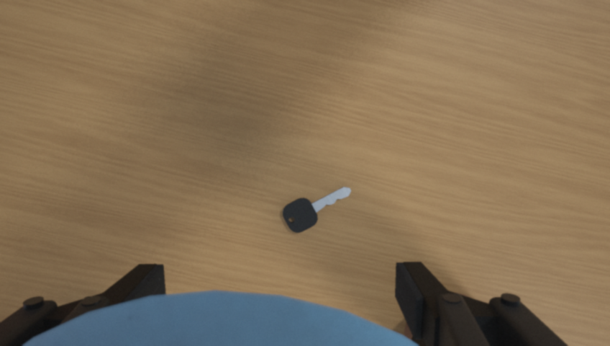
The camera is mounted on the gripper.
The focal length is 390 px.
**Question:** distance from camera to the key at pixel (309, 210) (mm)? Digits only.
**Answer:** 251

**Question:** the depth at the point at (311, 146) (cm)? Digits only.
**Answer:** 24.7

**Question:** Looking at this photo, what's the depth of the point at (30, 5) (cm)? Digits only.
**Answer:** 22.7

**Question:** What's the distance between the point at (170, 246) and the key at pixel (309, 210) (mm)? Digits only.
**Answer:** 93

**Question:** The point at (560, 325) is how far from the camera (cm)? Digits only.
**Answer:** 27.5

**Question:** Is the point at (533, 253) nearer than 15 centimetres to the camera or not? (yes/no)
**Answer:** no

